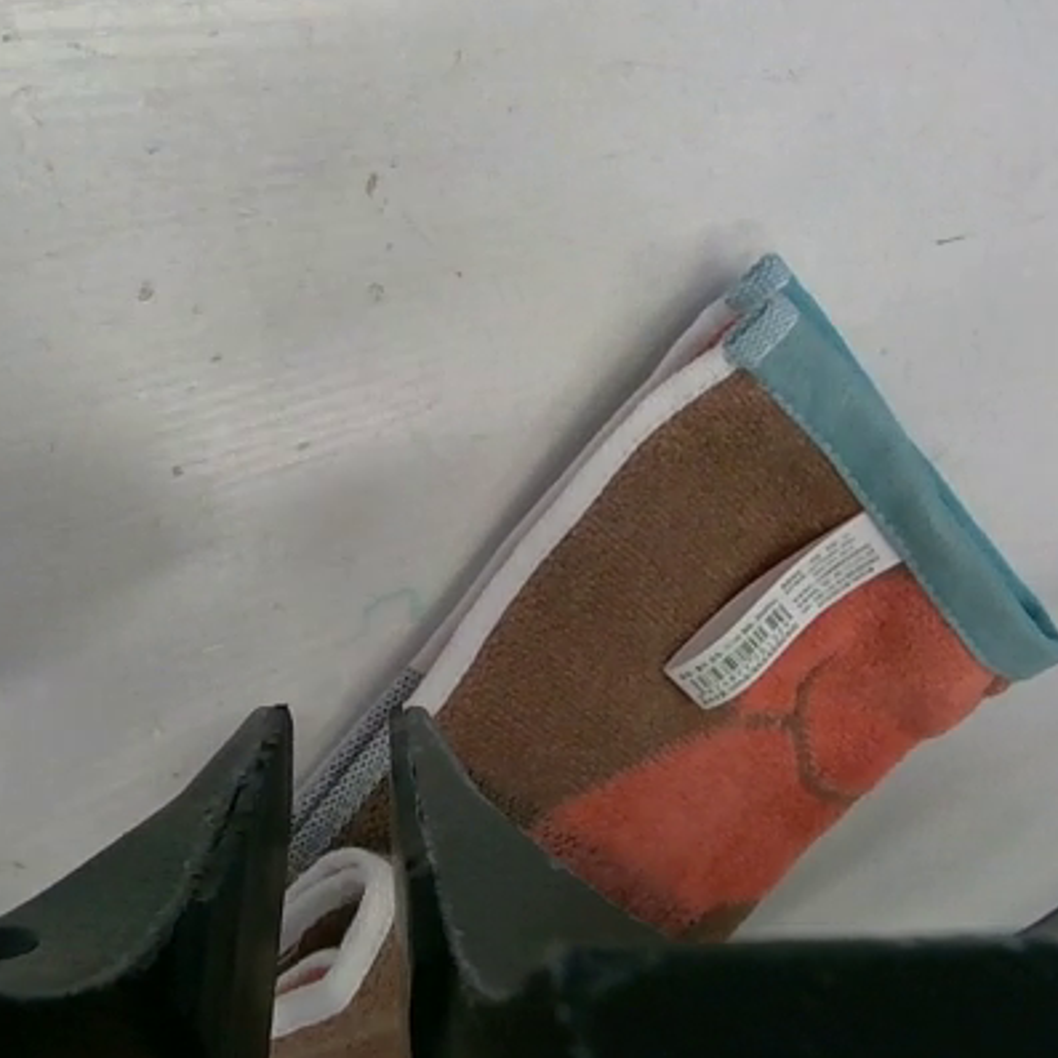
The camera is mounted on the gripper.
the teal hem depth estimate: 20.0 cm.
the small white label depth: 22.5 cm.
